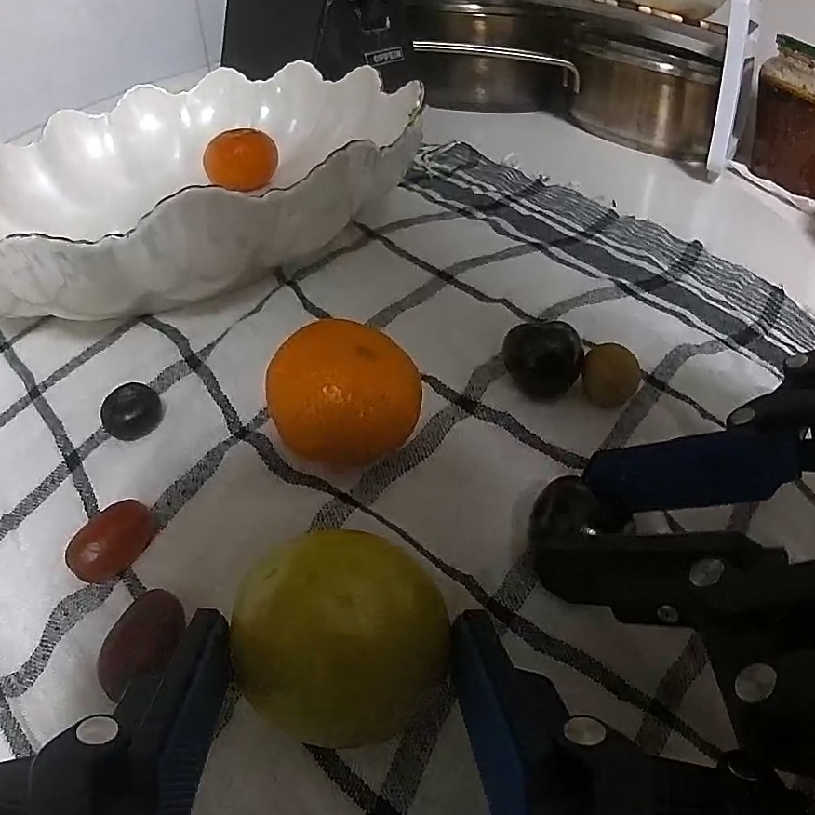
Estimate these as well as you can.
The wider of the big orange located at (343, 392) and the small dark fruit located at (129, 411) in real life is the big orange.
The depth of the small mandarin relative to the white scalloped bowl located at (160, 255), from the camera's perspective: farther.
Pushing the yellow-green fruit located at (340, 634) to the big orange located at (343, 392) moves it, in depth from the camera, farther
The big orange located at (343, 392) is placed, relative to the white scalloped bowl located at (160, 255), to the right in this shot.
